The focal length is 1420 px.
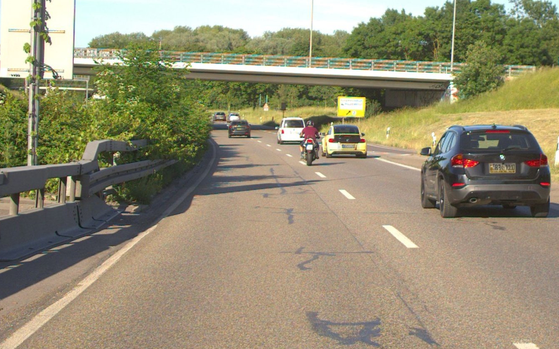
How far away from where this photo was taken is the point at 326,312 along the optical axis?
1152 centimetres

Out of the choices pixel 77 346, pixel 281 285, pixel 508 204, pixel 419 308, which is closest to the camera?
pixel 77 346

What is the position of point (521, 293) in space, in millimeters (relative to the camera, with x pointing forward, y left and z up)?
(12850, -2184, -1069)

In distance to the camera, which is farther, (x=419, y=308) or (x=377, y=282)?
(x=377, y=282)

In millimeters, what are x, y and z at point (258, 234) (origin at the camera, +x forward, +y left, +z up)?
(19527, 284, -819)

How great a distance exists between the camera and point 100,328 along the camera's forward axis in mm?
10546

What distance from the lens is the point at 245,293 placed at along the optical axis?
12761 millimetres

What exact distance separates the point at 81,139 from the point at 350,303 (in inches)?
642

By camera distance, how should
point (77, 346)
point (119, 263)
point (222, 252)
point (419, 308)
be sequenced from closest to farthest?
1. point (77, 346)
2. point (419, 308)
3. point (119, 263)
4. point (222, 252)

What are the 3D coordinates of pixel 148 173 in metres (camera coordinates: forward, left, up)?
(26.52, 2.44, 0.02)

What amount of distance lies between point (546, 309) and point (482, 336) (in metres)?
1.66

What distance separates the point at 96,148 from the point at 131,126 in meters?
4.36

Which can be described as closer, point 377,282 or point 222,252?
point 377,282

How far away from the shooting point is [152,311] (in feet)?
37.9

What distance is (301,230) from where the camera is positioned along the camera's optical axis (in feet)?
67.0

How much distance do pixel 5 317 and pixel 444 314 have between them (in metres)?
3.44

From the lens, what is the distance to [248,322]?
11.0 meters

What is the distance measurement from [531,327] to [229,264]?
5273 millimetres

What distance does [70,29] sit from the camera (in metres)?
25.6

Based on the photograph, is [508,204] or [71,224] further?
[508,204]

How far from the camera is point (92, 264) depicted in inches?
595

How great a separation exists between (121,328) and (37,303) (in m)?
1.60

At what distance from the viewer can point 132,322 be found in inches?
430
